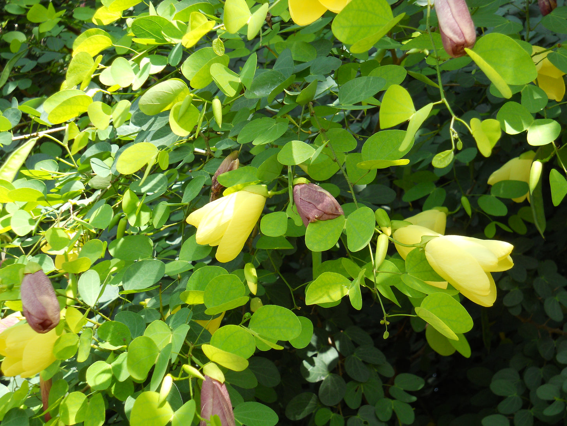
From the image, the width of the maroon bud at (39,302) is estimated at 2.3 centimetres.
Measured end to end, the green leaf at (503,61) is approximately 4.0 centimetres.
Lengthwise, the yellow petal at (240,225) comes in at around 5.1 centimetres.
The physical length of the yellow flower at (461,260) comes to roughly 7.1 centimetres.
